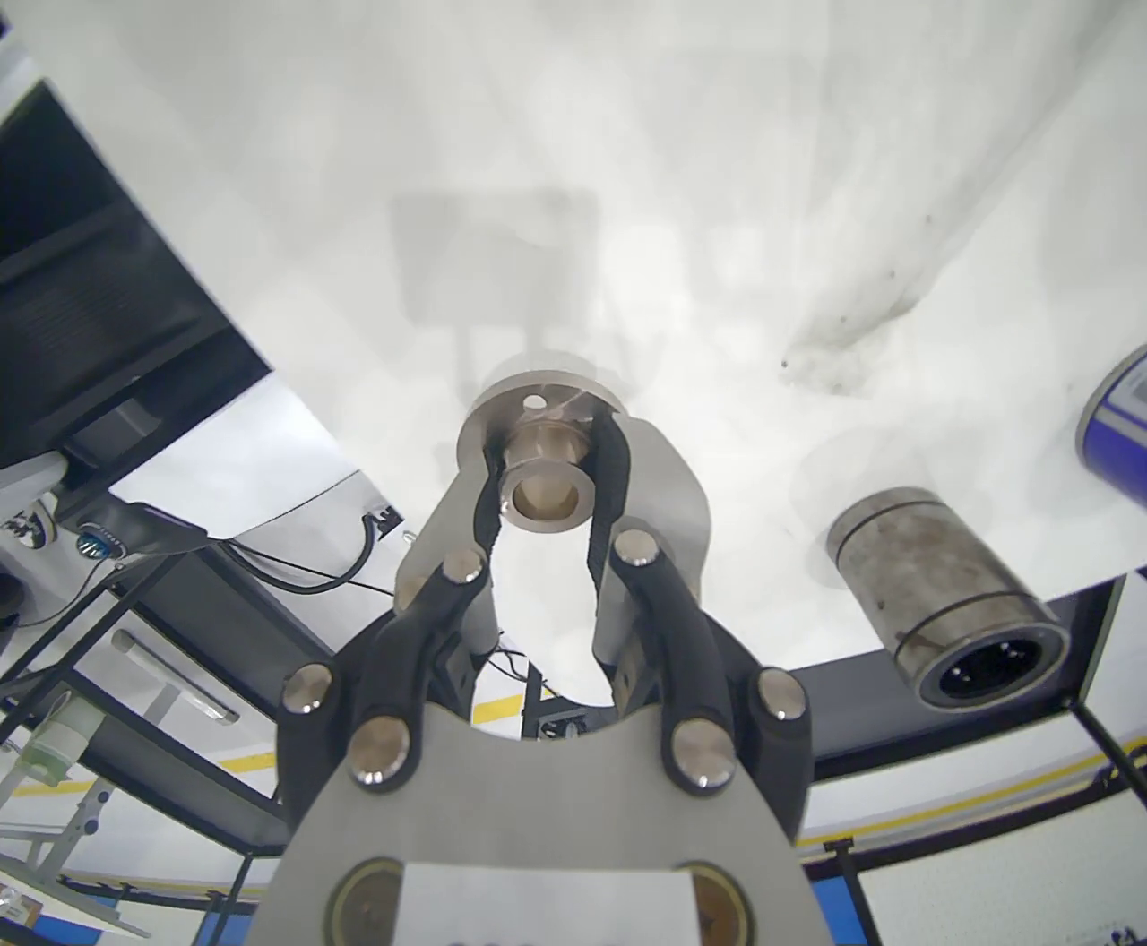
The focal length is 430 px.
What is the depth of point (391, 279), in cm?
14.9
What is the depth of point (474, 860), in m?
0.048
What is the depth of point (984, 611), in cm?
12.4
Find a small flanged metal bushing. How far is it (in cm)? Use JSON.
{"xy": [544, 467], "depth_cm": 12.2}
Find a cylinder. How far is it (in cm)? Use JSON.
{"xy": [949, 589], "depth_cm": 13.4}
